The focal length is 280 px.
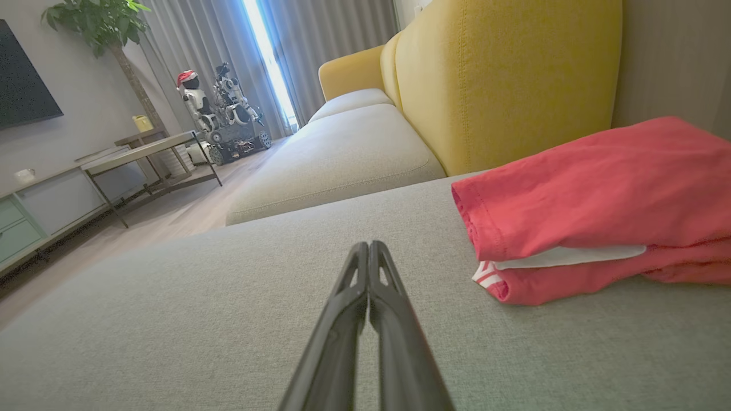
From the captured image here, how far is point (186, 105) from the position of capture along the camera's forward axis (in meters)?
3.23

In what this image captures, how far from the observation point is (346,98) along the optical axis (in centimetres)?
217.6

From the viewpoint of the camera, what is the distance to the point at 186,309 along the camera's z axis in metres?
0.29

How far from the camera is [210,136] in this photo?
10.200ft

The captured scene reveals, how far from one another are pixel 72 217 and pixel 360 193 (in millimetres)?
2461

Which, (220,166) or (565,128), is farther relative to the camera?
(220,166)

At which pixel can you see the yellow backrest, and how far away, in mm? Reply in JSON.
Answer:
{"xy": [502, 80], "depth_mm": 484}

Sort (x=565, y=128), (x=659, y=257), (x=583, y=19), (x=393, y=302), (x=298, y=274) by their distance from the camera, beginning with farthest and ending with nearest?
(x=565, y=128) > (x=583, y=19) > (x=298, y=274) > (x=659, y=257) > (x=393, y=302)

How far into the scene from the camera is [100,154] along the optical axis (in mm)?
2218

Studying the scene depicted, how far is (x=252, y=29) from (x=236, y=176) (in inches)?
75.82

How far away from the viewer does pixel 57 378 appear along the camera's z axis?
257 mm

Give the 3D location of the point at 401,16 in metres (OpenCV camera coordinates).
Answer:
(0.342, -2.079, 2.721)

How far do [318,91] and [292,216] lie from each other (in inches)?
135.95

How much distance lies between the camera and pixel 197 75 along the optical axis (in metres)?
3.29

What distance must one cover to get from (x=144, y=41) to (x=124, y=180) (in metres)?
2.01

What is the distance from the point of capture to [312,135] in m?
1.11

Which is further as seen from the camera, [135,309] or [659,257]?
[135,309]

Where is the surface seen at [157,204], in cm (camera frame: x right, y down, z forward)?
(-173.1, -19.8, 230.5)
